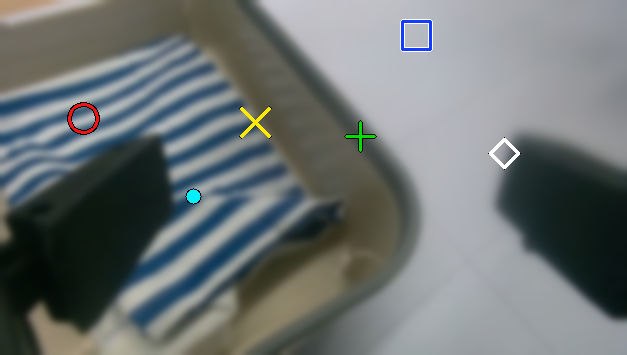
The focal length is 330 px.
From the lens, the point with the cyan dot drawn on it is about 0.17 meters away.
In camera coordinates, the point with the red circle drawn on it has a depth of 0.22 meters.
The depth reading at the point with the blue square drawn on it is 0.32 meters.
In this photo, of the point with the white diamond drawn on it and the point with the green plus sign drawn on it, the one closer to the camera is the point with the green plus sign drawn on it.
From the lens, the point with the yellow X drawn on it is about 0.22 meters away.
